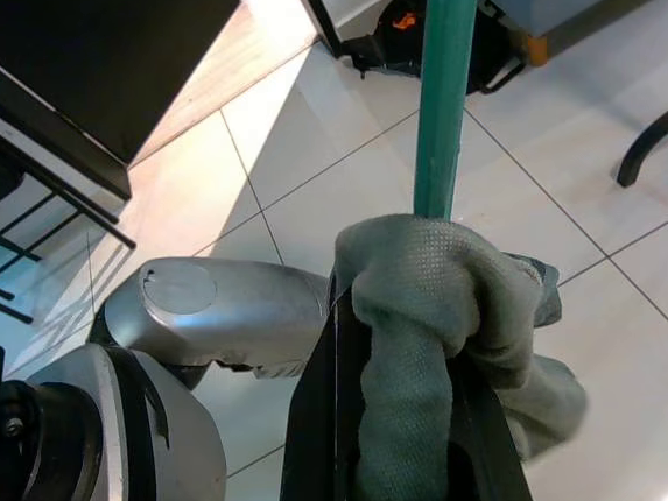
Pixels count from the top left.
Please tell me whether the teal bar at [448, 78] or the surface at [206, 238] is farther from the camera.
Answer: the surface at [206, 238]
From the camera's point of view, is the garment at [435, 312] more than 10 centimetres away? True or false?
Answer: false
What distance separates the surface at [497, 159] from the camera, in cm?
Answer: about 101.6 centimetres
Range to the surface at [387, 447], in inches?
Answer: about 2.5 inches
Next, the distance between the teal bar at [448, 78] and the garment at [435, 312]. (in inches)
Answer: about 1.4 inches
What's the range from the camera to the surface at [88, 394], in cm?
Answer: about 24.1 centimetres
